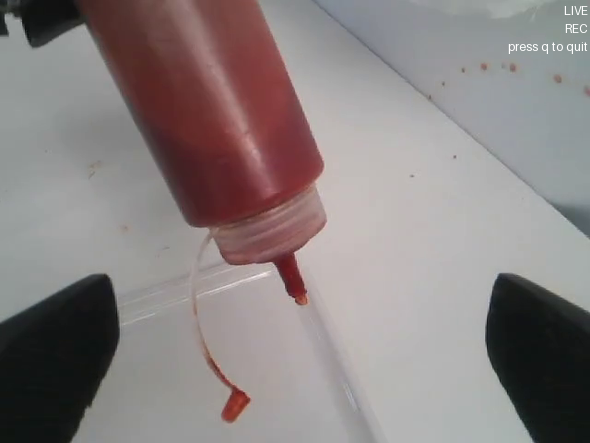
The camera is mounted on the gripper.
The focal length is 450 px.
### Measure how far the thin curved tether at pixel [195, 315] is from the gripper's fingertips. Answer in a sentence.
The distance from the fingertips to the thin curved tether at pixel [195, 315] is 23.0 cm.

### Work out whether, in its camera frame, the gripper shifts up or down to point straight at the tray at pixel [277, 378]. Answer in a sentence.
Aiming the end effector at the tray at pixel [277, 378] requires, in the camera image, a move down.

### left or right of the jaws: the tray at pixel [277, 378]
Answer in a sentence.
Relative to the end effector, the tray at pixel [277, 378] falls on the left.

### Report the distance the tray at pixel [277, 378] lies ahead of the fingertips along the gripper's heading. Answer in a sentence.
Projected onto the approach axis, the distance from the fingertips to the tray at pixel [277, 378] comes to 15.0 cm.

